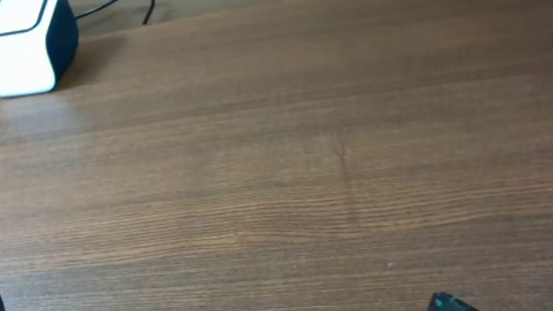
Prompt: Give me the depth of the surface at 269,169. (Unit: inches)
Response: It's roughly 12.5 inches from the lens.

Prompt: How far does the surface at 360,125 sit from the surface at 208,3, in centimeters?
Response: 32.1 centimeters

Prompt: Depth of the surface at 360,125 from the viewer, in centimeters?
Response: The camera is 34.5 centimeters from the surface at 360,125.

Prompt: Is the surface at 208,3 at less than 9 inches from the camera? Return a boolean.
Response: False

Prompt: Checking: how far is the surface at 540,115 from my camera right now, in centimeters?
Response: I'd estimate 33.1 centimeters.

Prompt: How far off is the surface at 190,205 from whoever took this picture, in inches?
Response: 11.8 inches or so.

